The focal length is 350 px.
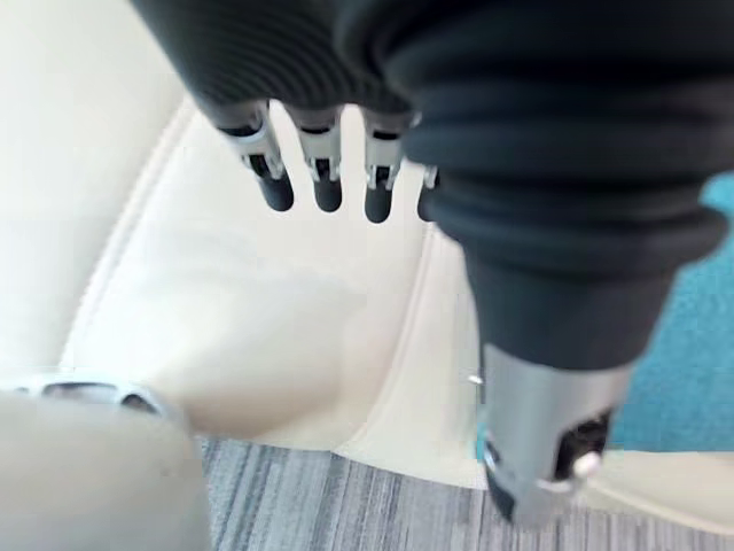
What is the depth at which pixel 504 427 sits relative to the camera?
0.071m

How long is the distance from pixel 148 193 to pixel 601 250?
200 millimetres

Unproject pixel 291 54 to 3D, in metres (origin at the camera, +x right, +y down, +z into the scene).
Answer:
(-0.015, -0.041, 0.062)

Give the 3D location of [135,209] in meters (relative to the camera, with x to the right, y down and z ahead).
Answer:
(-0.120, -0.038, 0.173)

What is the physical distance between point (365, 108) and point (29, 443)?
145 millimetres

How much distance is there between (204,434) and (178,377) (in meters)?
0.043

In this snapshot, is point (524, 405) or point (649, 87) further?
point (524, 405)

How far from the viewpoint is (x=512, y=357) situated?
6.1 centimetres

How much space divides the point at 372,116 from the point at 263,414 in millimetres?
178

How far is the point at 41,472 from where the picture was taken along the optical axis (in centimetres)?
10.4

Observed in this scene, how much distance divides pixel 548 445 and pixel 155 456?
150 millimetres

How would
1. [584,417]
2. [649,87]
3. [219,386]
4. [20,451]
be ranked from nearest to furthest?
[649,87]
[584,417]
[20,451]
[219,386]

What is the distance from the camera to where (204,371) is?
181 mm

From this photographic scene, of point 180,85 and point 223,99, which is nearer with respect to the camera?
point 223,99

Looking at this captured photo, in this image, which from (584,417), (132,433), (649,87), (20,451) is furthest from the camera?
(132,433)

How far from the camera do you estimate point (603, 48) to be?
37 mm

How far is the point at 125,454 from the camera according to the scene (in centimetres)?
13.3

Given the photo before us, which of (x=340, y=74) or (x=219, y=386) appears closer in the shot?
(x=340, y=74)

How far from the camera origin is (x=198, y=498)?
156 mm

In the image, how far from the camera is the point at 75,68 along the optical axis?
0.553ft

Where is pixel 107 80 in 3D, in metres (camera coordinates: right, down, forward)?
(-0.136, -0.104, 0.174)

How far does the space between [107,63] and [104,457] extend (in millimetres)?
187

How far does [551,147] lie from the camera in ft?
0.132
